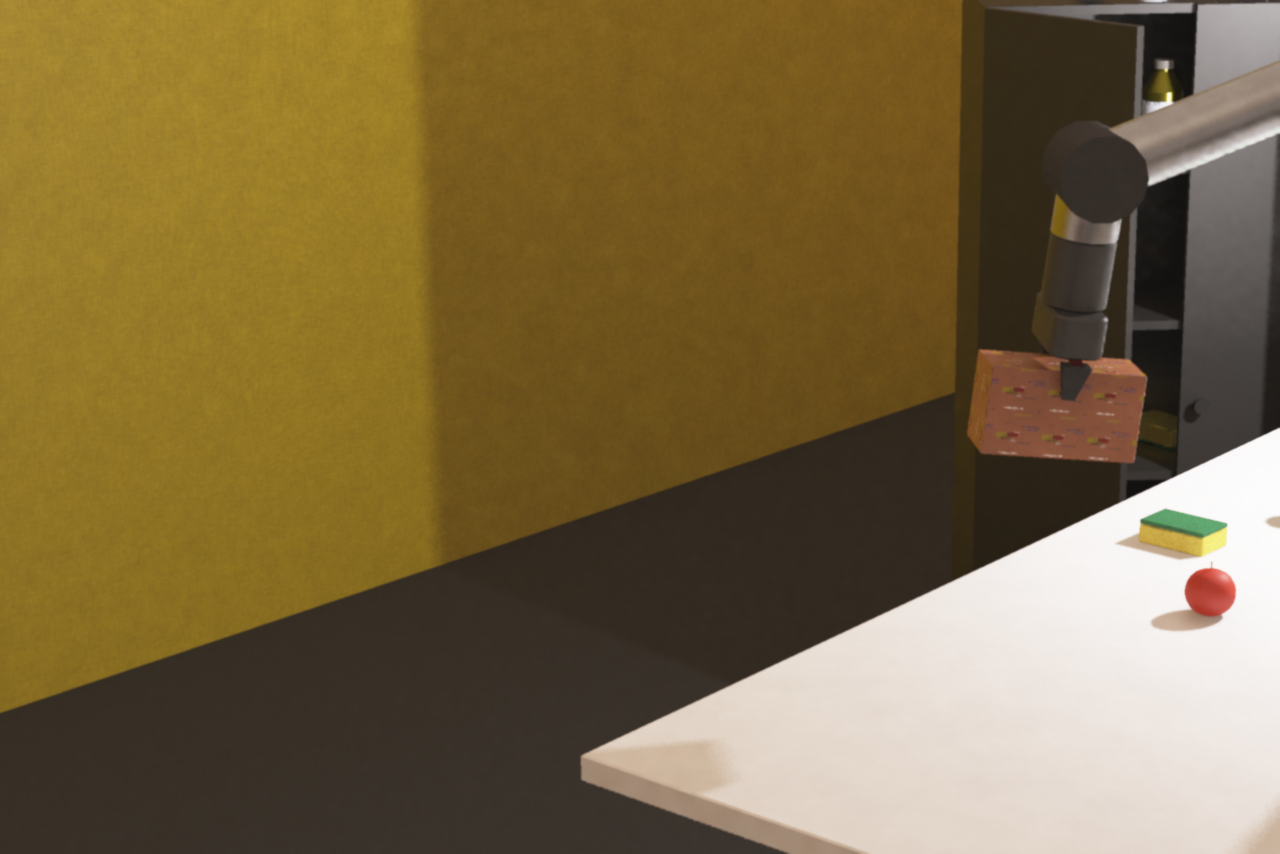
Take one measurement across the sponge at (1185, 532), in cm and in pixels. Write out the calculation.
True size ≈ 10.9 cm
Edge pixels: (1140, 522), (1226, 542)
Size in the image = √((1226 - 1140)² + (542 - 522)²) = 88 px
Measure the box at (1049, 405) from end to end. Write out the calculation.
True size ≈ 18.3 cm
Edge pixels: (972, 400), (1141, 412)
Size in the image = √((1141 - 972)² + (412 - 400)²) = 169 px
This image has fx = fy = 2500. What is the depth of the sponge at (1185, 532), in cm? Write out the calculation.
Distance = focal length · true size / size in the image = 2500 · 10.9 / 88 = 309.7 cm
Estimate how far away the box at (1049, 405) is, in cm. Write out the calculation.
Distance = focal length · true size / size in the image = 2500 · 18.3 / 169 = 270.7 cm
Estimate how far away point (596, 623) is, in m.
5.012
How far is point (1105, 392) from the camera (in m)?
2.718
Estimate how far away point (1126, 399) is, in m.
2.722
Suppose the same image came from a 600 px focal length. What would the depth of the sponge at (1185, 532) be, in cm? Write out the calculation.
Distance = focal length · true size / size in the image = 600 · 10.9 / 88 = 74.3 cm
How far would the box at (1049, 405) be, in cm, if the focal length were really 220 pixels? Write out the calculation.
Distance = focal length · true size / size in the image = 220 · 18.3 / 169 = 23.8 cm
